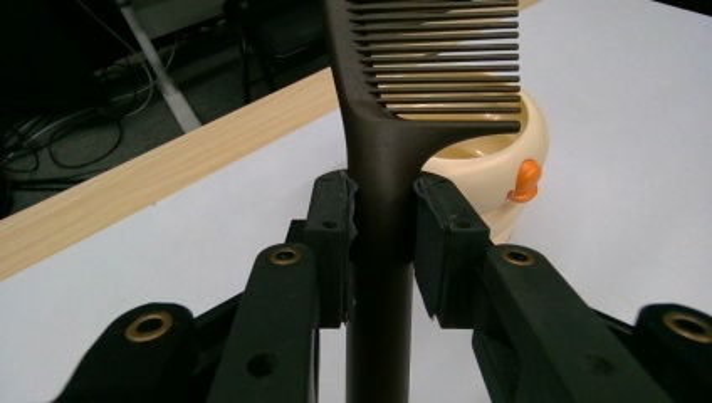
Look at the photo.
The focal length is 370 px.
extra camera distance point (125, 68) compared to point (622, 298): 1.488m.
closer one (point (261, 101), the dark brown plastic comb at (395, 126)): The dark brown plastic comb at (395, 126).
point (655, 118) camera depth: 0.315m.
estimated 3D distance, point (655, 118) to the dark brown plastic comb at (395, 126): 0.335m.
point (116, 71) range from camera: 1.713m.
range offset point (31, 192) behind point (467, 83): 1.188m.
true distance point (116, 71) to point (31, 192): 0.722m.
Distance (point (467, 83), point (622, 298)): 0.196m.
